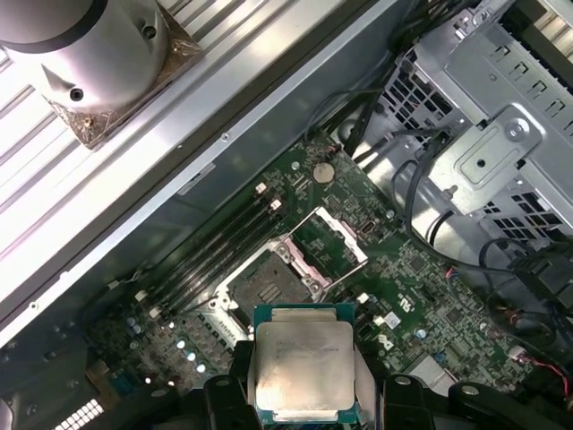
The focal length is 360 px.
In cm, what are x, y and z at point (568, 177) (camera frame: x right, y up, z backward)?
(20.7, 3.0, -25.6)

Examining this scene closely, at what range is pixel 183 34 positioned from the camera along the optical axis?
0.366 metres

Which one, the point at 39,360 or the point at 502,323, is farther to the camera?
the point at 502,323

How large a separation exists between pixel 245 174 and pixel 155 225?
0.097 metres

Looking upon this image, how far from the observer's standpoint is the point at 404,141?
13.97 inches

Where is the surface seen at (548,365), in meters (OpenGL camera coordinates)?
(0.227, -0.126, -0.302)

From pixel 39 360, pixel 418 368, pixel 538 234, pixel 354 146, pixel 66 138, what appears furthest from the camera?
pixel 66 138

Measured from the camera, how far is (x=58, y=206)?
36.9 cm

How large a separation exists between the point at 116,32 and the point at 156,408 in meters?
0.313

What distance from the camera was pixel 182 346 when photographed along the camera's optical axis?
32.5 cm

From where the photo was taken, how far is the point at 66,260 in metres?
0.189

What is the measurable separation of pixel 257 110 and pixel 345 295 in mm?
197

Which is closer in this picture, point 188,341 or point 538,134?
point 538,134

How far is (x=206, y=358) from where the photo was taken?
0.330 metres

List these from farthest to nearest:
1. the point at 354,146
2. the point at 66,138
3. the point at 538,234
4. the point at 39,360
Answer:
the point at 66,138, the point at 354,146, the point at 538,234, the point at 39,360

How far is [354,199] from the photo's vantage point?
1.112 feet

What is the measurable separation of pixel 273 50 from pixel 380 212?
0.204m

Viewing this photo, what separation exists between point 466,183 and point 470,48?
0.335 ft

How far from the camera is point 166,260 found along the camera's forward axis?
337mm

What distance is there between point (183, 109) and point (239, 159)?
0.150 m

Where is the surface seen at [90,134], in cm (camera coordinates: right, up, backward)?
(-19.9, 8.7, -36.3)

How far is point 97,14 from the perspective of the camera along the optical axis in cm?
27.8

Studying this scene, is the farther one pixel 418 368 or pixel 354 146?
pixel 354 146
